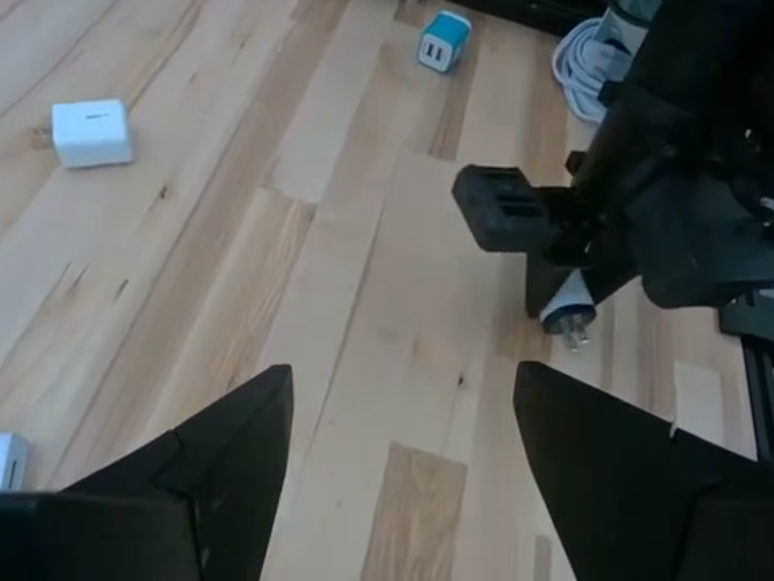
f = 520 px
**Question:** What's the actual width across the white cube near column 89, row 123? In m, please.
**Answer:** The real-world width of the white cube near column 89, row 123 is close to 0.046 metres.

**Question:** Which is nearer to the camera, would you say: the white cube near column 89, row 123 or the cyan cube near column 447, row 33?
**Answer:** For the white cube near column 89, row 123 versus the cyan cube near column 447, row 33, closer to the camera is the white cube.

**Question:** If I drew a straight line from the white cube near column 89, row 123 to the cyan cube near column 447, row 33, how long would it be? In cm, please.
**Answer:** distance from the white cube near column 89, row 123 to the cyan cube near column 447, row 33 is roughly 29.7 centimetres

